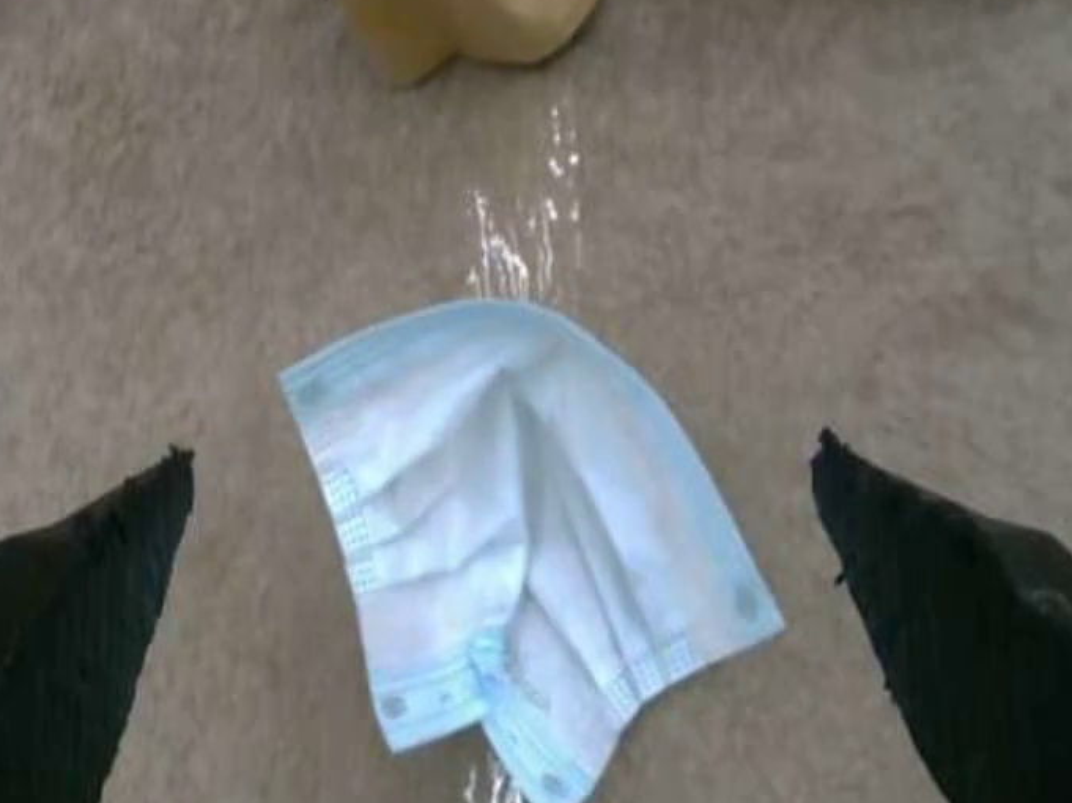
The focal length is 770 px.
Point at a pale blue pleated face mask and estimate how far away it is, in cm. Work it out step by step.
Location: (521, 547)
Edge pixels: (359, 630), (697, 452)
Size in pixels = sqrt((697 - 359)^2 + (630 - 452)^2) = 382 px
Physical size ≈ 10.2 cm
Distance = focal length * physical size / size in pixels = 770 * 10.2 / 382 = 20.6 cm
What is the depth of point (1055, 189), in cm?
22.2
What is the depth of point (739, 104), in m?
0.258
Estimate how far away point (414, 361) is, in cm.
21.5
